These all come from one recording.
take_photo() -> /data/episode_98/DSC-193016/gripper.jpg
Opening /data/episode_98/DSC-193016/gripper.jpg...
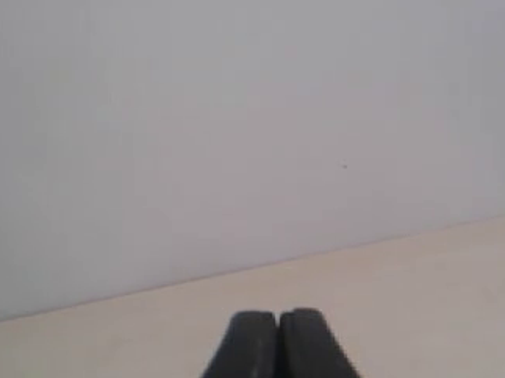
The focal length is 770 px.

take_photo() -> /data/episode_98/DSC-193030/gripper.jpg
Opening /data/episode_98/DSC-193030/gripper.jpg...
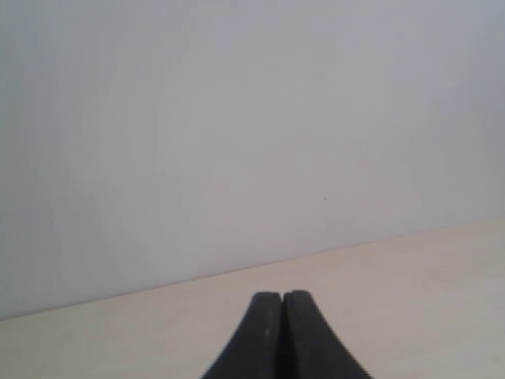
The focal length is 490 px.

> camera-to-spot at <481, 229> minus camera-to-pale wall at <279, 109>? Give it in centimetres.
by 8.6 cm
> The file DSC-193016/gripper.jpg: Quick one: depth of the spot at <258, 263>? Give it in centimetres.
That's 66.0 cm.
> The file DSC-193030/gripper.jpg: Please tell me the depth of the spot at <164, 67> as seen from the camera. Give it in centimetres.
Around 53.1 cm.
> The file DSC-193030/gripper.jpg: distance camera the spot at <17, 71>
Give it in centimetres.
The camera is 52.5 cm from the spot at <17, 71>.
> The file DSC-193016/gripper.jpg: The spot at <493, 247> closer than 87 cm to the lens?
yes
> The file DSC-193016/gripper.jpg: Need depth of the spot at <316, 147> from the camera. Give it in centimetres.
I'd estimate 60.8 cm.
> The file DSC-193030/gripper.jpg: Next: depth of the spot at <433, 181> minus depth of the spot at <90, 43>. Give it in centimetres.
10.1 cm more distance.
